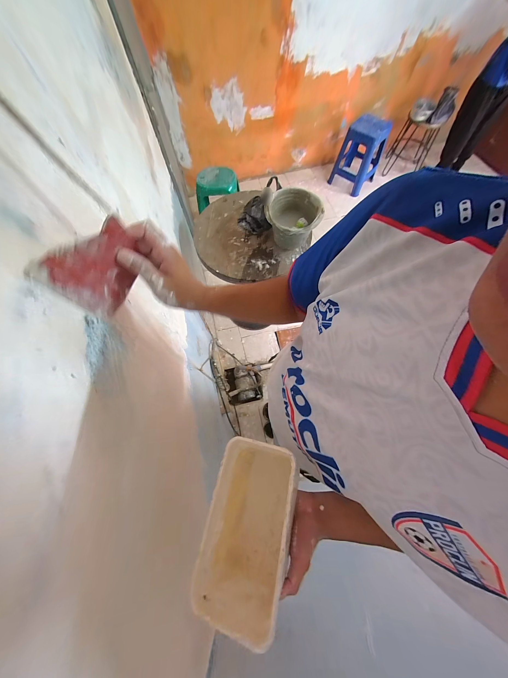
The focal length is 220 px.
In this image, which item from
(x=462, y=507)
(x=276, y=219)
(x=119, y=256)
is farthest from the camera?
(x=276, y=219)

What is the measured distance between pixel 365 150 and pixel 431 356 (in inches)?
110.11

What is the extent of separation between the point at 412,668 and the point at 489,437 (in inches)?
21.66

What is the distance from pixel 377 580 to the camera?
0.487 m

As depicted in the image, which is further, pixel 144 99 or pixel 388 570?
pixel 144 99

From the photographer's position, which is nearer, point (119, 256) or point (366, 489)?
point (366, 489)

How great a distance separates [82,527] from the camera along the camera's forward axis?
212 mm

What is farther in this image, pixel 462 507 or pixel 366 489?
pixel 366 489

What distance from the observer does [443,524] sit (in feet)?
0.570

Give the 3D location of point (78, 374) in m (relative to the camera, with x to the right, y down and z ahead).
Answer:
(-0.199, 0.040, 0.245)

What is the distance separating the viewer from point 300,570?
0.324m

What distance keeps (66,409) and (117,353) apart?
0.126 metres

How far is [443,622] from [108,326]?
81.4 centimetres

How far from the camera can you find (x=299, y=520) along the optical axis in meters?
0.359

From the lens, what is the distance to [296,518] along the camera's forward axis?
1.189 feet

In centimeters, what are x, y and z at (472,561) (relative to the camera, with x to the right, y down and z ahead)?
(16.7, 17.1, 16.5)

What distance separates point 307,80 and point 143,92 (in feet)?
4.880

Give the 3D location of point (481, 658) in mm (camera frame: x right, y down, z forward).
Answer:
(385, 540, 365)

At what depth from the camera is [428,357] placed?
16.5 cm

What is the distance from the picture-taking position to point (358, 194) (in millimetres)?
2262

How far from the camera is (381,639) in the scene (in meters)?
0.401

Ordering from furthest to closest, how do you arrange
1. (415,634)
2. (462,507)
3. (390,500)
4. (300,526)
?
1. (415,634)
2. (300,526)
3. (390,500)
4. (462,507)

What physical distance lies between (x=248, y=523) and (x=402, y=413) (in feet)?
1.116
